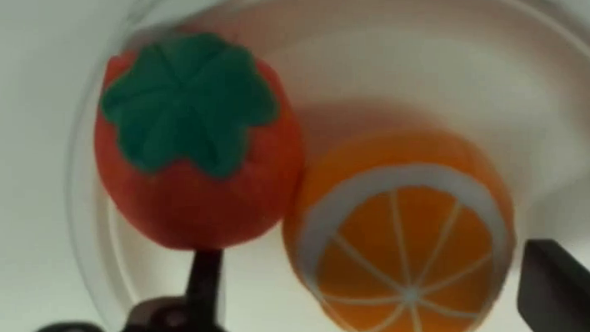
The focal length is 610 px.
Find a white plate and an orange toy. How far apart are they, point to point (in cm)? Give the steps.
White plate: pixel (427, 16), depth ≈ 14.7 cm
Orange toy: pixel (397, 224), depth ≈ 13.8 cm
Offset across the image ≈ 5.0 cm
Depth offset = 14.7 - 13.8 = 0.9 cm
Total distance = sqrt(offset across the image^2 + depth offset^2) = sqrt(5.0^2 + 0.9^2) = 5.1 cm
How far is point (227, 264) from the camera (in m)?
0.20
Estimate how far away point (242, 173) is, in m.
0.14
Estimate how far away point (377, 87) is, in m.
0.16
